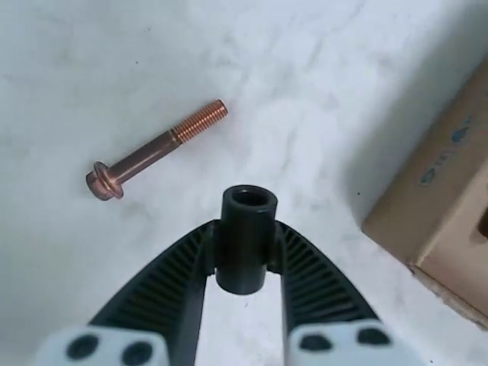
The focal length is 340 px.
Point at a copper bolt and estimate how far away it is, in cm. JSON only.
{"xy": [156, 149], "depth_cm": 16.1}
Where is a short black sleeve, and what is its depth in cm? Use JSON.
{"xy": [248, 252], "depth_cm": 12.3}
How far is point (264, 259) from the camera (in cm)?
12.7
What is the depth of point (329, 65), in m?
0.17
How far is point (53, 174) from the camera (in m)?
0.17
